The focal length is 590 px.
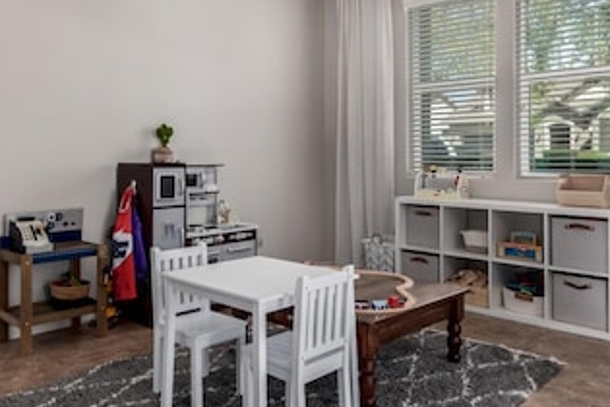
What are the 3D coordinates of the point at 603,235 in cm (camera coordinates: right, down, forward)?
(184, 18, 401)

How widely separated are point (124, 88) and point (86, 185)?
76cm

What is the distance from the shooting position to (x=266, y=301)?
2267 millimetres

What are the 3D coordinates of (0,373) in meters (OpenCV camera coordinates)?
(-1.64, 0.91, 3.07)

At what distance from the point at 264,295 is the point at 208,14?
3.06 m

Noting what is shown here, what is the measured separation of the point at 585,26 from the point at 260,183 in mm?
2751

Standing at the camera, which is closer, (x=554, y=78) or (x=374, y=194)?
(x=554, y=78)

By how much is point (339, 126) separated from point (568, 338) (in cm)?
252

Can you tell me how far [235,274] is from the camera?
9.02ft

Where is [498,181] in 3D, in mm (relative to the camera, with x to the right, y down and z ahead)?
(1484, -197, 4844)

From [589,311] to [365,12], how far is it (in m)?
2.96

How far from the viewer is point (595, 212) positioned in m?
3.99

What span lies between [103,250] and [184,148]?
3.93ft

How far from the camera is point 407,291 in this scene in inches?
134

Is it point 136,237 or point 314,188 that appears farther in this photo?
point 314,188

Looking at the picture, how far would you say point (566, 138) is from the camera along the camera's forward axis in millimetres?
4541

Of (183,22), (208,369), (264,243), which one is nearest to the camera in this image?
(208,369)

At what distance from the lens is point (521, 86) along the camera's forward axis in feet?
15.3

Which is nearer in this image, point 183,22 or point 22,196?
point 22,196

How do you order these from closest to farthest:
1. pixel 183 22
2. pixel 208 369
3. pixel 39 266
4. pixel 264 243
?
pixel 208 369 → pixel 39 266 → pixel 183 22 → pixel 264 243

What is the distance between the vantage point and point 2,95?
3.41 metres

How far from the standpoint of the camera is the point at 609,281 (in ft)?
13.1

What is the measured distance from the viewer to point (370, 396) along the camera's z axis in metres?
2.81
